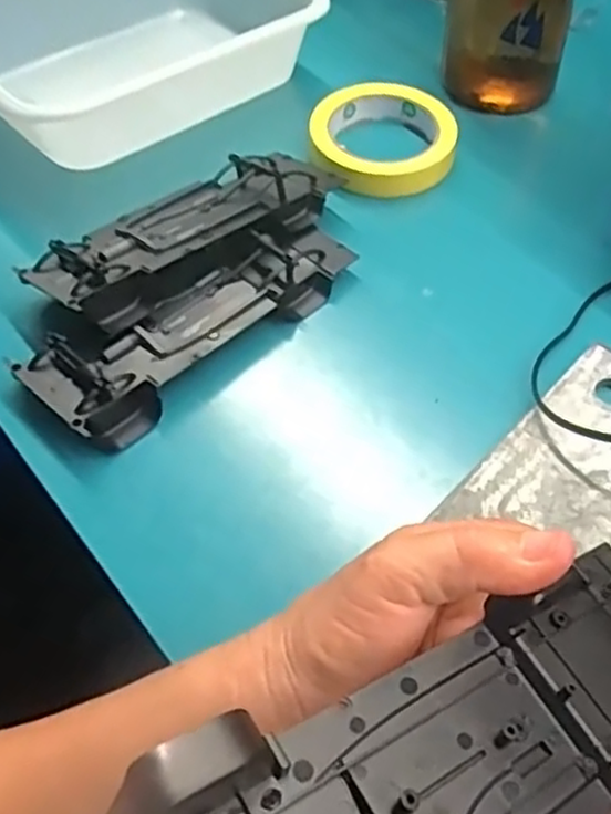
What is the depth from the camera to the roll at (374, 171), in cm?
55.3
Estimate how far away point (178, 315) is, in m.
0.429
